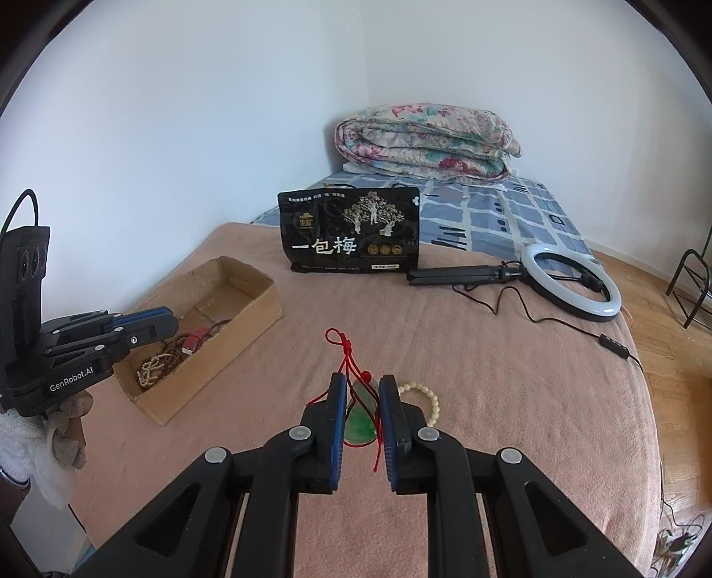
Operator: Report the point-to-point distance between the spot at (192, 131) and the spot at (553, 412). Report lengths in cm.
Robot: 86.3
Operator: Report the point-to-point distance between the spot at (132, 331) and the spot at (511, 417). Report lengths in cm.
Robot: 36.4
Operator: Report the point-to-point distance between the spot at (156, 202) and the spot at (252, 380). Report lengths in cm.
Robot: 47.0
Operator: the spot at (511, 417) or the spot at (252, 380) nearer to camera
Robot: spot at (511, 417)
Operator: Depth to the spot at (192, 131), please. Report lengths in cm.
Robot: 46.1
